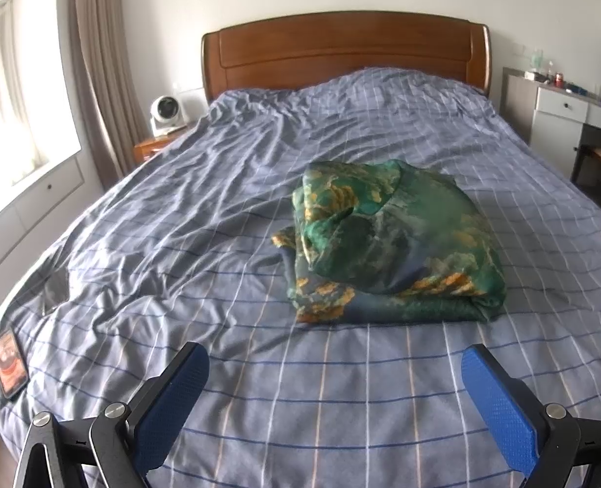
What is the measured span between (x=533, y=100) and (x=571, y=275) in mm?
1575

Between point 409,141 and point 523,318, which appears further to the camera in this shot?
point 409,141

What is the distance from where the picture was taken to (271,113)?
142.1 cm

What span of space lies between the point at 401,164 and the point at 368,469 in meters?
0.419

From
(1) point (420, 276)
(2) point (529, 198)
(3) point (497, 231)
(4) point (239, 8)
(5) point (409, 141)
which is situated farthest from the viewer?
(4) point (239, 8)

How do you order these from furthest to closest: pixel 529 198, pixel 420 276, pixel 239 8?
pixel 239 8 → pixel 529 198 → pixel 420 276

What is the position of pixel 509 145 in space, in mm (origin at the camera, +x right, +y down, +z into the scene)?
(811, -409, 939)

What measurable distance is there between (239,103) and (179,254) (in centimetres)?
124.1

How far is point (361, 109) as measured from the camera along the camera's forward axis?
53.22 inches

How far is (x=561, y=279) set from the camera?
0.354 metres

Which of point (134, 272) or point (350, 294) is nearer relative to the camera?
point (350, 294)

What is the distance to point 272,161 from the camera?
0.898 metres

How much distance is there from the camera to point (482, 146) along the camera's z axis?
91.9 cm

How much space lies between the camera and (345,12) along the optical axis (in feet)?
4.767

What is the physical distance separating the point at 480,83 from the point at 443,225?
6.034 ft

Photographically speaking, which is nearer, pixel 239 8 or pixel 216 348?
pixel 216 348

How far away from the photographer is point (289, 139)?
1.086 m

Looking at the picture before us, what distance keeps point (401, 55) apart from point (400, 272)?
179.3 cm

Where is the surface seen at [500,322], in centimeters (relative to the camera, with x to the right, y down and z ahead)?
(25.6, 10.0, 31.7)

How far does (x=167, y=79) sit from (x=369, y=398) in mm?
2540

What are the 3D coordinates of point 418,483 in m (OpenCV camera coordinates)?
(0.099, 0.215, 0.191)

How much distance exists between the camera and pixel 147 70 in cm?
195.4

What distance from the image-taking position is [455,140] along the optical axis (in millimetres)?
978
